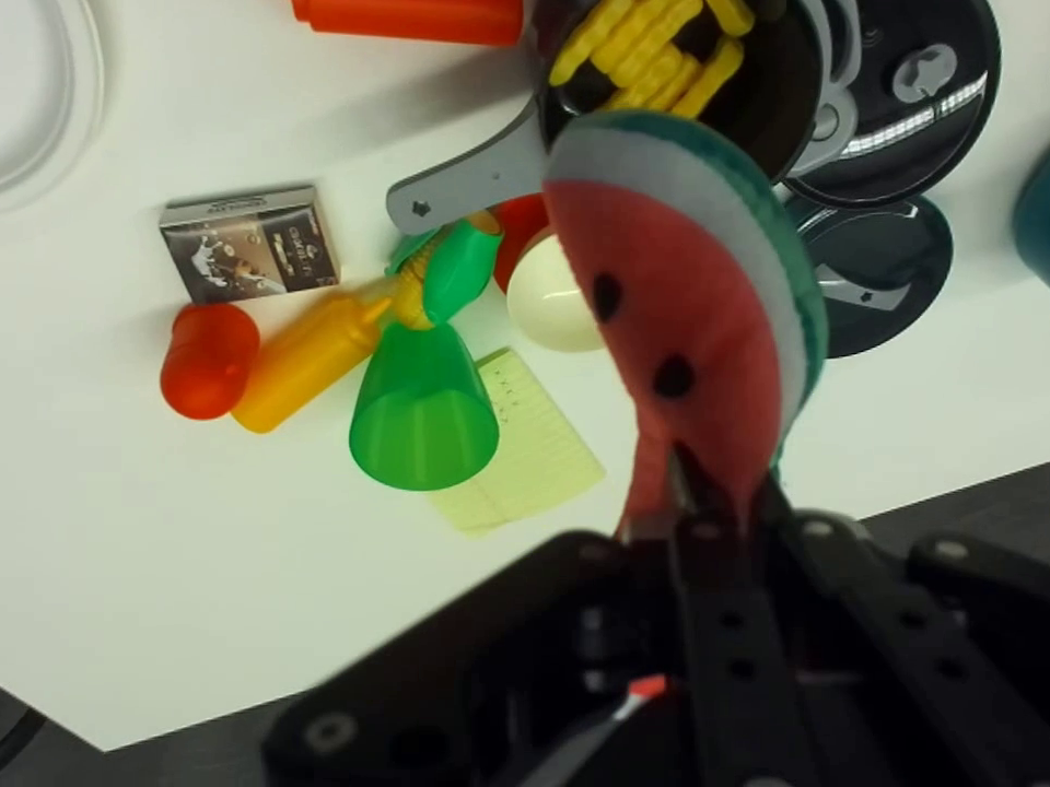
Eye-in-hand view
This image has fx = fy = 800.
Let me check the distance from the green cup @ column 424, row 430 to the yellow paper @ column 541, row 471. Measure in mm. 117 mm
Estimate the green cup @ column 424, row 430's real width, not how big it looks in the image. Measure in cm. 7 cm
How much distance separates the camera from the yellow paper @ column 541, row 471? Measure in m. 0.55 m
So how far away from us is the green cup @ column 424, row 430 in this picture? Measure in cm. 46 cm
